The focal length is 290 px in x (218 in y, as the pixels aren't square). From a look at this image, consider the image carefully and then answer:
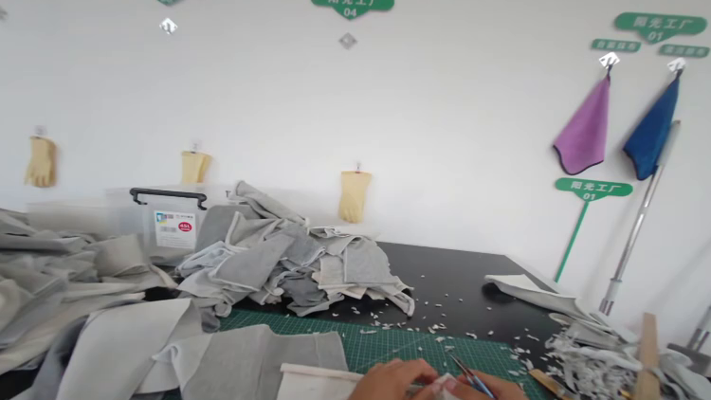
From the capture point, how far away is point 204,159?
144.2cm

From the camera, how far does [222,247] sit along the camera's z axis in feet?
2.486

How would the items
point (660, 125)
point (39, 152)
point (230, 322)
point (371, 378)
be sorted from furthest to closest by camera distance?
point (39, 152) → point (660, 125) → point (230, 322) → point (371, 378)

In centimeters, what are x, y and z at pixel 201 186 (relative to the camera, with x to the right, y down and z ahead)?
(-72.6, -7.6, 141.1)

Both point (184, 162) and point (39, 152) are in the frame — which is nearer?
point (184, 162)

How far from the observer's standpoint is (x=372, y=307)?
670mm

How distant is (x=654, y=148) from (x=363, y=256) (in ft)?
4.503

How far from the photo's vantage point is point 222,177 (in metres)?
1.415

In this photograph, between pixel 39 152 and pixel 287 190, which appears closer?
pixel 287 190

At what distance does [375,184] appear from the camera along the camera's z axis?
131.3 centimetres

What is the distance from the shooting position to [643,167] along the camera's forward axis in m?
1.208

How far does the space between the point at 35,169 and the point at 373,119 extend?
195.1 centimetres

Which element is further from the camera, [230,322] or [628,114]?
[628,114]

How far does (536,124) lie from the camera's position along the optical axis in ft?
3.978

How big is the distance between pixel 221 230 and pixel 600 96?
151.5cm

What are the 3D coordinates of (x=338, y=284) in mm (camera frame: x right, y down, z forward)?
(-44, 279, 697)

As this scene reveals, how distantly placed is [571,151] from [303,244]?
1.208 metres

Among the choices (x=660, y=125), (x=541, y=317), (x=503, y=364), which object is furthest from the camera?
(x=660, y=125)

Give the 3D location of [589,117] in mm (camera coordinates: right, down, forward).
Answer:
(934, -434, 1185)

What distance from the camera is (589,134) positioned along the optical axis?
119.2 centimetres

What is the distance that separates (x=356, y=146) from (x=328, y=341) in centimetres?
103.9

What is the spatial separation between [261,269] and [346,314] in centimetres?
24.3

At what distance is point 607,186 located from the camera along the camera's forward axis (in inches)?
50.74
